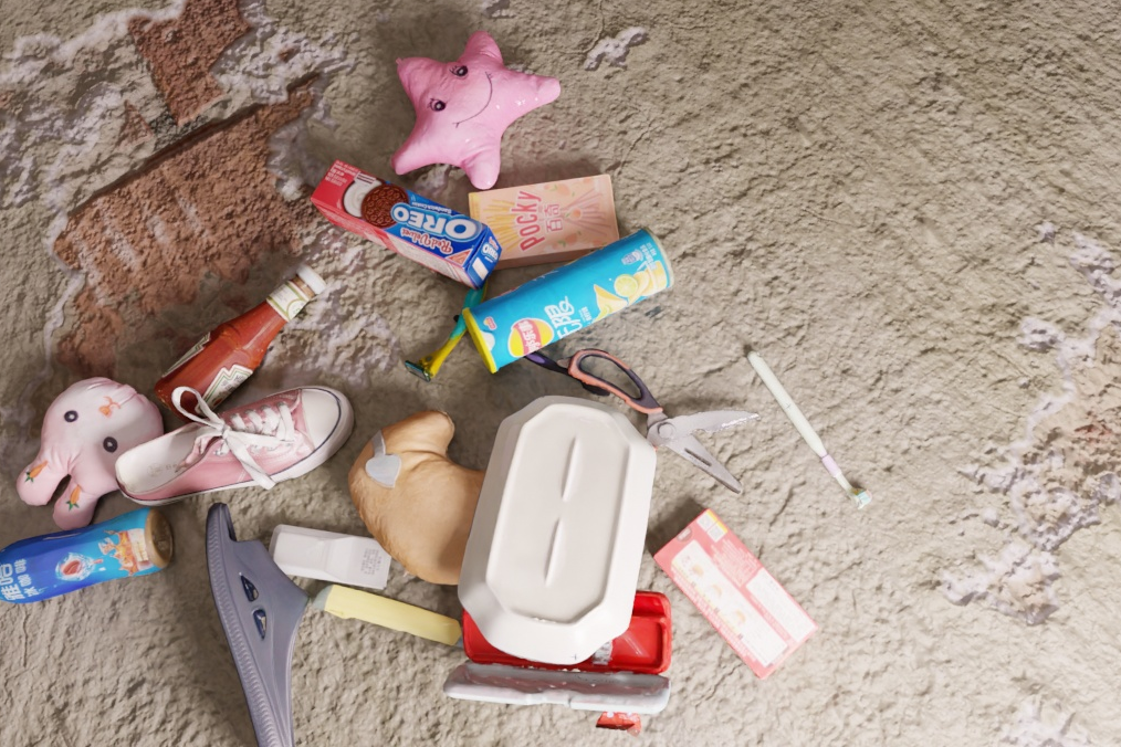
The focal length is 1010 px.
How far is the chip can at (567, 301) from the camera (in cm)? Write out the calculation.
Edges: (473, 342), (663, 250)
Actual size across the line of sight ~ 21.6 cm
Size in the image = sqrt((663 - 473)**2 + (342 - 250)**2) = 211 px
Distance = focal length * actual size / size in the image = 1010 * 21.6 / 211 = 103.4 cm
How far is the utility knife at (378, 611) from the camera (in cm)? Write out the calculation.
Edges: (315, 596), (462, 633)
Actual size across the line of sight ~ 14.9 cm
Size in the image = sqrt((462 - 315)**2 + (633 - 596)**2) = 152 px
Distance = focal length * actual size / size in the image = 1010 * 14.9 / 152 = 99.0 cm
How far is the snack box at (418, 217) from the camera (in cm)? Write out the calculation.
Edges: (320, 182), (496, 265)
Actual size across the line of sight ~ 20.7 cm
Size in the image = sqrt((496 - 320)**2 + (265 - 182)**2) = 195 px
Distance = focal length * actual size / size in the image = 1010 * 20.7 / 195 = 107.2 cm
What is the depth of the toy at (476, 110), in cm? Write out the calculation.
Edges: (403, 89), (561, 89)
Actual size across the line of sight ~ 17.3 cm
Size in the image = 561 - 403 = 158 px
Distance = focal length * actual size / size in the image = 1010 * 17.3 / 158 = 110.6 cm
